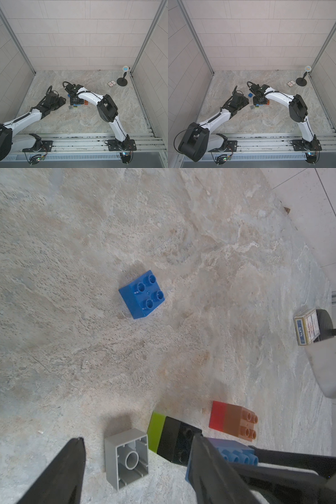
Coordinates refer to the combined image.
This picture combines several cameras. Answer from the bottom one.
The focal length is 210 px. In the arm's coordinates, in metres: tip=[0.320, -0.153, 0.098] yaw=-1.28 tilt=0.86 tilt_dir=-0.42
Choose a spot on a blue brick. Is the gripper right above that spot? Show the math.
Blue brick: at (142, 294)
Where the gripper would land: (73, 409)
Offset right in the picture ≈ 0.053 m
Offset up in the picture ≈ 0.090 m
Picture right, in the arm's axes = (cos(yaw), sin(yaw)) = (cos(-1.28), sin(-1.28)) = (0.287, -0.958)
Picture up, in the arm's axes = (-sin(yaw), cos(yaw)) = (0.958, 0.287)
Move = offset right × picture right + offset up × picture up = 0.053 × (0.287, -0.958) + 0.090 × (0.958, 0.287) = (0.101, -0.025) m
Target = tip + move = (0.320, -0.153) + (0.101, -0.025) = (0.421, -0.178) m
Distance to move = √(0.101² + (-0.025)²) = 0.104 m
Lined up (within 0.02 m)? 0.104 ≥ 0.02, so no
